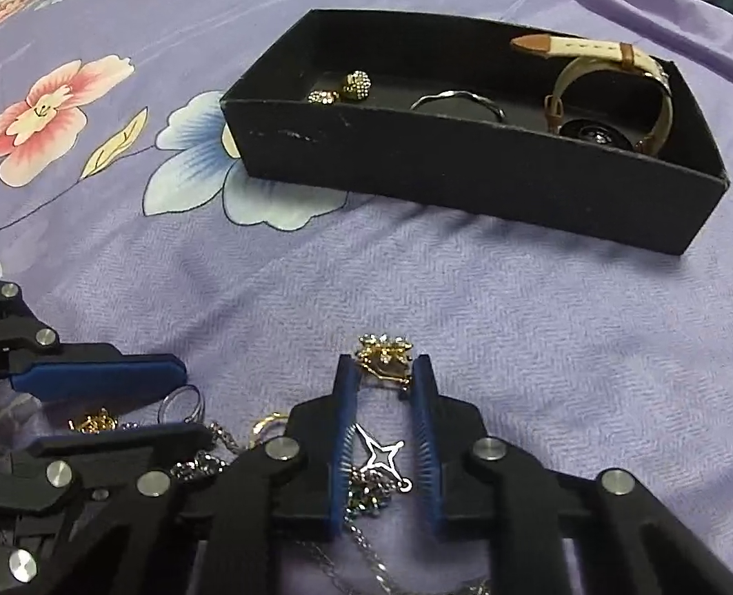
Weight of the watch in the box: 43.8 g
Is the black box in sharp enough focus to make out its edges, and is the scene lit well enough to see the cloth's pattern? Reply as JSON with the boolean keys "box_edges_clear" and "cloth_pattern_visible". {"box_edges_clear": true, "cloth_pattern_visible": true}
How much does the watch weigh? The watch weighs 43.8 g.
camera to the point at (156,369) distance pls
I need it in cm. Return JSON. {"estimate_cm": 12}
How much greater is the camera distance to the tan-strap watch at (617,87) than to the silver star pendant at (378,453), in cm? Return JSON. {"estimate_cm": 5}
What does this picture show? Black and blue gripper jaws hold a gold-toned piece of jewelry above a purple floral cloth, with more jewelry below and an open black box holding a watch and other pieces behind.
